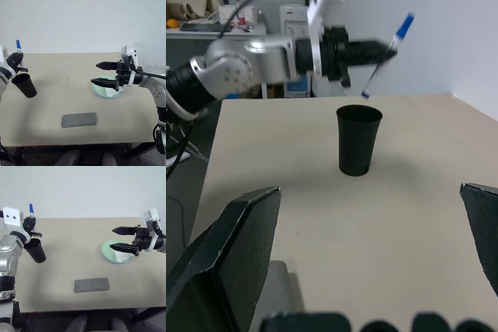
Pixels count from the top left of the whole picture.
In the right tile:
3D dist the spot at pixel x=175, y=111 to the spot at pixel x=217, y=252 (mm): 337
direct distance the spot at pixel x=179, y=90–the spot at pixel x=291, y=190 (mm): 219
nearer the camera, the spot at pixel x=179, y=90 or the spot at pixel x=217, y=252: spot at pixel x=217, y=252
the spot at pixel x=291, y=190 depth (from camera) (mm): 463
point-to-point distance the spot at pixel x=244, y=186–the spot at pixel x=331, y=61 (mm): 248
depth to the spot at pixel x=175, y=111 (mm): 341
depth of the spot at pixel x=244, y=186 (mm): 463
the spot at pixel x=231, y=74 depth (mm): 334
